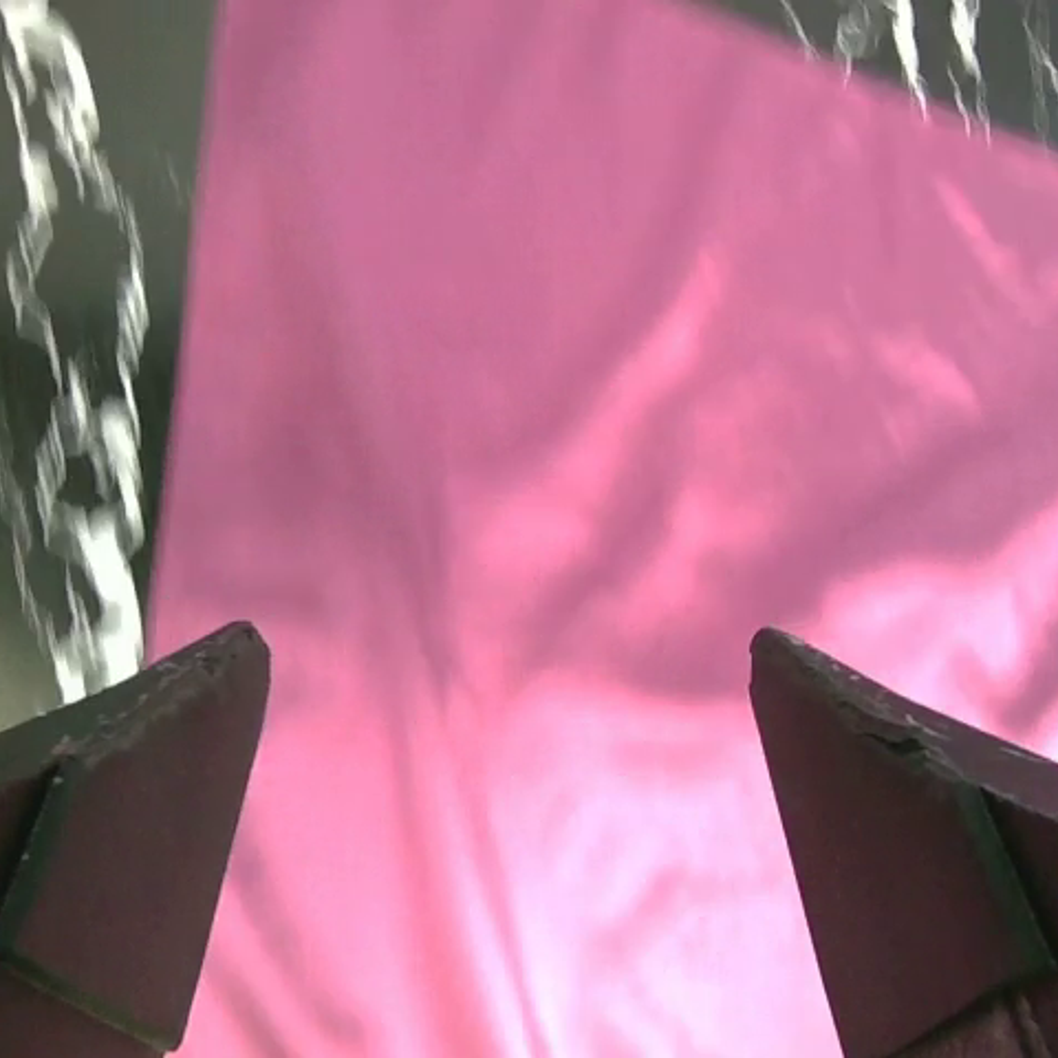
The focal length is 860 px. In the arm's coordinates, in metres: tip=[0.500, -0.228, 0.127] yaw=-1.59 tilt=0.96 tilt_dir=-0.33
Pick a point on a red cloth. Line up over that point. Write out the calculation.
Red cloth: at (622, 342)
Where the gripper would land: (363, 612)
Offset right in the picture ≈ 0.083 m
Offset up in the picture ≈ 0.089 m
Picture right, in the arm's axes = (cos(yaw), sin(yaw)) = (cos(-1.59), sin(-1.59)) = (-0.019, -1.000)
Picture up, in the arm's axes = (-sin(yaw), cos(yaw)) = (1.000, -0.019)
Move = offset right * picture right + offset up * picture up = 0.083 * (-0.019, -1.000) + 0.089 * (1.000, -0.019) = (0.087, -0.085) m
Goal = tip + move = (0.500, -0.228) + (0.087, -0.085) = (0.587, -0.313) m
Distance to move = sqrt(0.087^2 + (-0.085)^2) = 0.122 m
Lined up already (within 0.02 m)? 0.122 >= 0.02, so no
